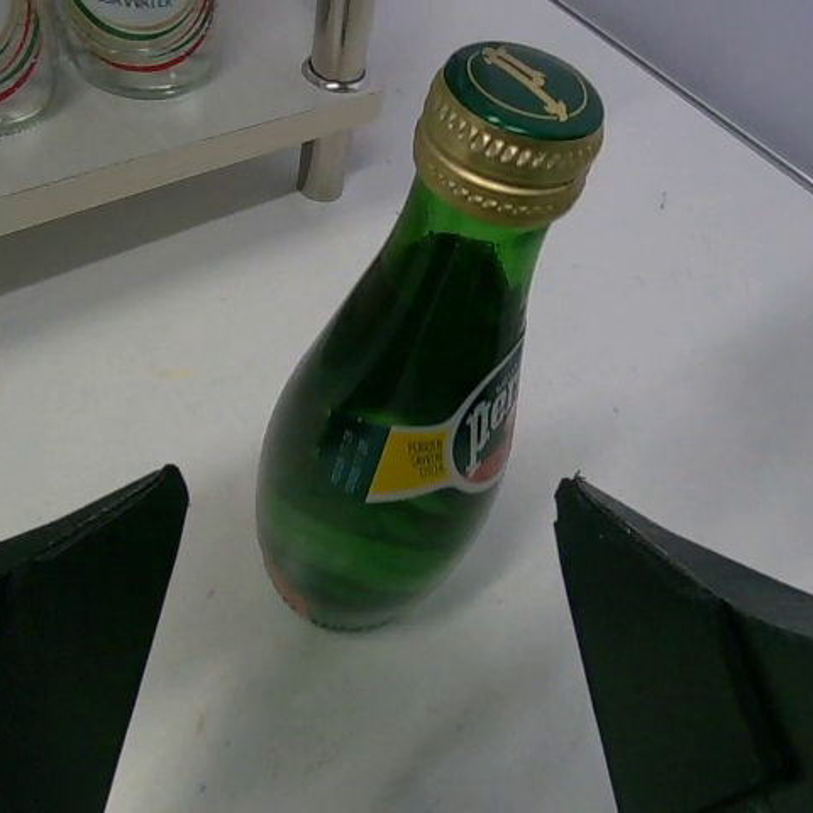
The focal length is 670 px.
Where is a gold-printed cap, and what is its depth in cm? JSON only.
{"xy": [510, 126], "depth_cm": 9.1}
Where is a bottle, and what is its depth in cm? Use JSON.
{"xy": [390, 427], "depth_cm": 13.5}
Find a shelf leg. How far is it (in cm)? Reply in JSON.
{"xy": [334, 66], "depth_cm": 28.9}
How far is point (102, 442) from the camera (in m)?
0.251
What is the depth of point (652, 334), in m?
0.345
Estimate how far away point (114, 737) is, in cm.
11.6
